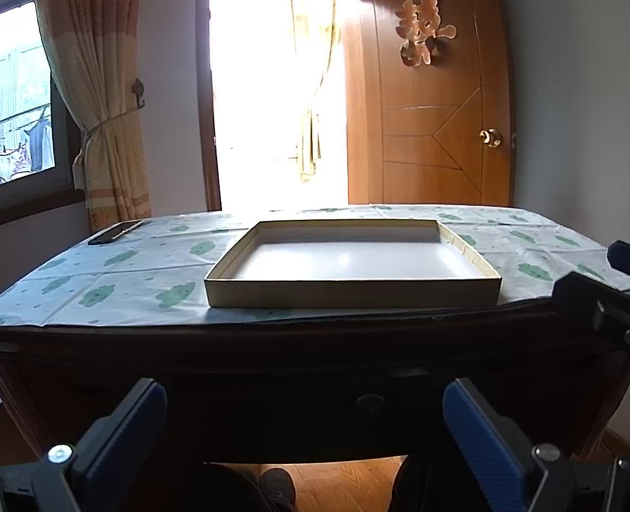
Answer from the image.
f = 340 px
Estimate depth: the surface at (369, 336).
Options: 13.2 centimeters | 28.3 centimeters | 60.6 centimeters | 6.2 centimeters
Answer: 28.3 centimeters
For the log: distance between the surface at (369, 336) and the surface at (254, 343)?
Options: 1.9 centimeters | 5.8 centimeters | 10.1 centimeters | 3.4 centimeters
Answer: 10.1 centimeters
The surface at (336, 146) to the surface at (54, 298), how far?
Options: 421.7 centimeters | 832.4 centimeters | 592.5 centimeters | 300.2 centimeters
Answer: 300.2 centimeters
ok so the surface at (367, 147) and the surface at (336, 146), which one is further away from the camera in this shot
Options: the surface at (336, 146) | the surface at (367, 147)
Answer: the surface at (336, 146)
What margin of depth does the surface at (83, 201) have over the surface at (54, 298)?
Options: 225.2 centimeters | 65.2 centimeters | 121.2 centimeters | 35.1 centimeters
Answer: 65.2 centimeters
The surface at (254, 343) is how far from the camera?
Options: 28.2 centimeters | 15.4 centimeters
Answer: 28.2 centimeters
